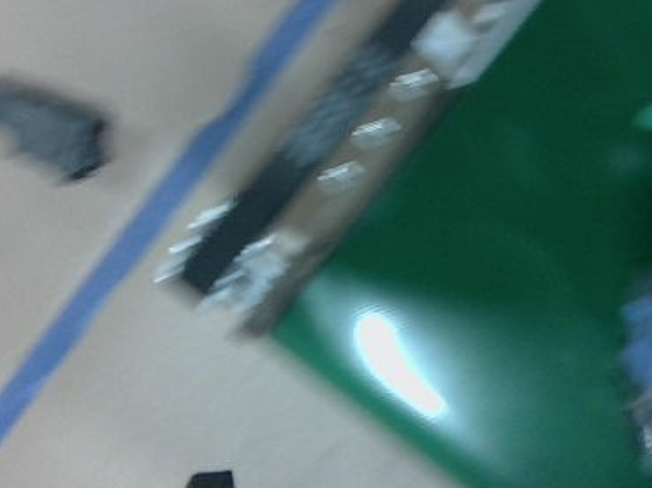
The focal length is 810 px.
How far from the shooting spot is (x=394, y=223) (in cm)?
23.7

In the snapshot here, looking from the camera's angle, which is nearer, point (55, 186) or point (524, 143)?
point (524, 143)

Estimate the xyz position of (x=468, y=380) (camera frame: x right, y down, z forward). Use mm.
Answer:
(43, 41, 243)

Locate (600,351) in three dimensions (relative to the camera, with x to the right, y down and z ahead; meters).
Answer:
(0.079, 0.031, 0.231)

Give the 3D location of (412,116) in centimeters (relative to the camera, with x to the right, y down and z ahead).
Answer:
(2.5, -3.7, 23.4)

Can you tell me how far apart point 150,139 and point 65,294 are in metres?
0.057

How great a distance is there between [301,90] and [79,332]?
0.345 ft

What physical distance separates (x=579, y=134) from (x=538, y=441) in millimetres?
94

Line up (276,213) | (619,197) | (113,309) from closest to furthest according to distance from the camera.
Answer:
(619,197) → (276,213) → (113,309)

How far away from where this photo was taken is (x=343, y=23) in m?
0.245

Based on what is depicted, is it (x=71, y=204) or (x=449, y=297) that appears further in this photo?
(x=71, y=204)

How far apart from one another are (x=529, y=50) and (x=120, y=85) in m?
0.125

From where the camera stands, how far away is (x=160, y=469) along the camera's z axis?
0.914ft

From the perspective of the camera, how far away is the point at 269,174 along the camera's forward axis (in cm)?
24.4

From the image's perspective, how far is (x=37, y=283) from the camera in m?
0.270

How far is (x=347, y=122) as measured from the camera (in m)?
0.238

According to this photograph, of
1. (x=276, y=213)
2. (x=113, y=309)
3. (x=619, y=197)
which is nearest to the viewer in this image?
(x=619, y=197)

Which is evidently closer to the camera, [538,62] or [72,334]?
[538,62]

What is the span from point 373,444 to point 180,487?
0.065 meters

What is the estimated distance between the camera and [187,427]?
0.275 metres

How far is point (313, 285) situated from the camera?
0.246 m

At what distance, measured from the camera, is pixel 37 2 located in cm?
25.3

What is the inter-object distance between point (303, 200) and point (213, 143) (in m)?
0.036
